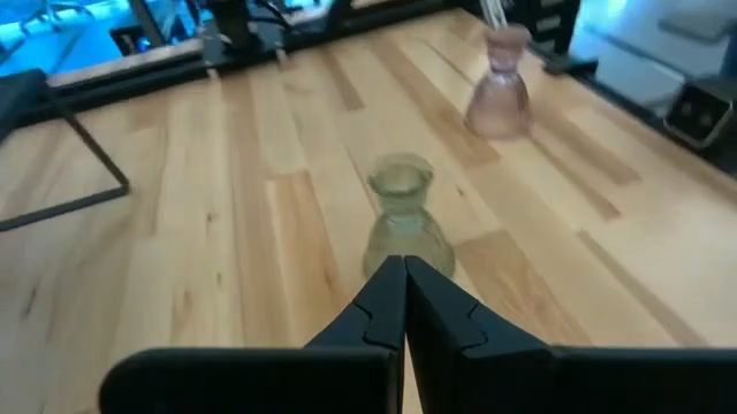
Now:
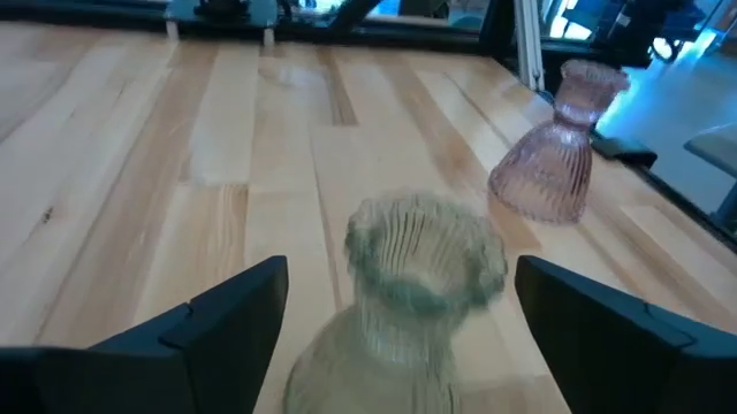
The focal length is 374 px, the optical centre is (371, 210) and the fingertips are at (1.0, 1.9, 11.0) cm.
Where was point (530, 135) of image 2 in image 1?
[481, 84]
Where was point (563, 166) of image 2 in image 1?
[507, 99]
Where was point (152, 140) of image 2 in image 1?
[239, 159]
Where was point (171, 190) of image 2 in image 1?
[264, 186]
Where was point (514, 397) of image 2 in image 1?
[487, 242]
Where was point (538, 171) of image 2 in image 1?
[491, 108]
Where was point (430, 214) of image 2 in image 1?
[399, 161]
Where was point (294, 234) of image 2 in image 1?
[344, 189]
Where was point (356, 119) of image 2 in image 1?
[363, 102]
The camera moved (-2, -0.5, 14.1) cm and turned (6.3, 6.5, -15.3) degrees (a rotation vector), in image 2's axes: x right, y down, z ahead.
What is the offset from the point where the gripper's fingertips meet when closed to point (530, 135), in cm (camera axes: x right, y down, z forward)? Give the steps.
Same point in image 1: (481, 84)
Lens distortion: small
Without the rotation = (481, 84) rotated by (-6.3, -6.5, 15.3) degrees = (457, 157)
Parallax in x = 457 - 530 = -73 px
Pixels from centre = 457 - 371 = 86 px
Depth = (focal length * move right - pixels from centre * move ahead) / parallax = (374 * (-2) - 86 * 14.1) / (-73) = (-748 - 1212.6) / (-73) = -1960.6 / (-73) = 26.9 cm
Right of the camera ≈ 11.5 cm
Down from the camera ≈ -5.5 cm
Offset = (right, down, depth) - fingertips = (11.5, -5.5, 26.9) - (1.0, 1.9, 11.0) = (10.5, -7.4, 15.9) cm
Between the fingers? no
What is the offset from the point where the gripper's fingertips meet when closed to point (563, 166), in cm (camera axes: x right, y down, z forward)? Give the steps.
Same point in image 1: (507, 99)
Lens distortion: small
Without the rotation = (507, 99) rotated by (-6.3, -6.5, 15.3) degrees = (476, 177)
Parallax in x = 476 - 563 = -87 px
Pixels from centre = 476 - 371 = 105 px
Depth = (focal length * move right - pixels from centre * move ahead) / parallax = (374 * (-2) - 105 * 14.1) / (-87) = (-748 - 1480.5) / (-87) = -2228.5 / (-87) = 25.6 cm
Right of the camera ≈ 13.3 cm
Down from the camera ≈ -3.1 cm
Offset = (right, down, depth) - fingertips = (13.3, -3.1, 25.6) - (1.0, 1.9, 11.0) = (12.3, -5.0, 14.6) cm
Between the fingers? no
